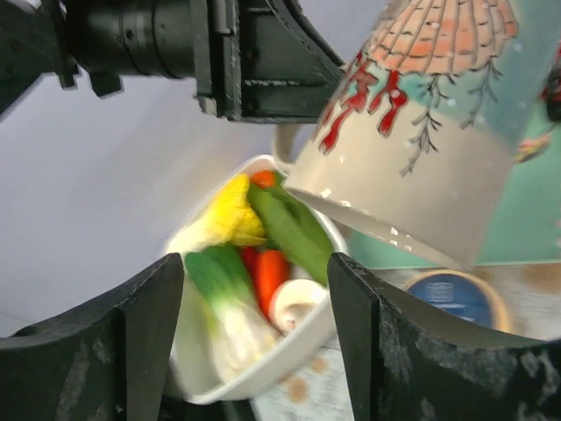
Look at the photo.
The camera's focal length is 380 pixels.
How far is the salmon-pink mug seen at x=401, y=168 in front of your fingers, counting only the direction they point? (Unit: millimetres) Tell me briefly.
About 11 mm, forward only.
What lateral correction lines the TCP up with the salmon-pink mug seen at x=401, y=168? (Unit: millimetres) Tell me briefly.
Best guess: 49 mm to the right.
